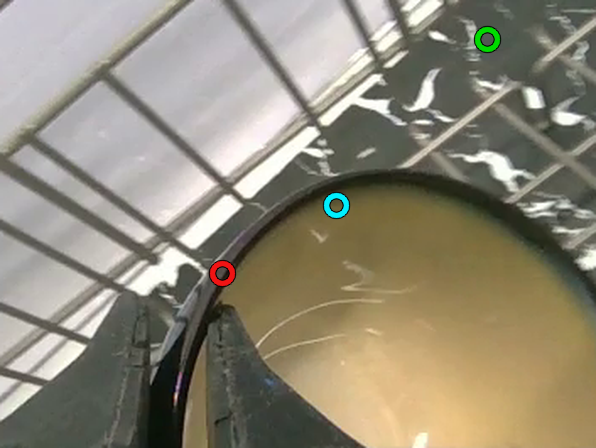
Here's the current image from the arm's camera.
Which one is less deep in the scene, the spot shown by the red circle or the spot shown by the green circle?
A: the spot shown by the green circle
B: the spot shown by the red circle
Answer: B: the spot shown by the red circle
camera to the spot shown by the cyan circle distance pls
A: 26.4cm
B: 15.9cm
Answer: B: 15.9cm
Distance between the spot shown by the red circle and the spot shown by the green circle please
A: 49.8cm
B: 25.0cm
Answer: B: 25.0cm
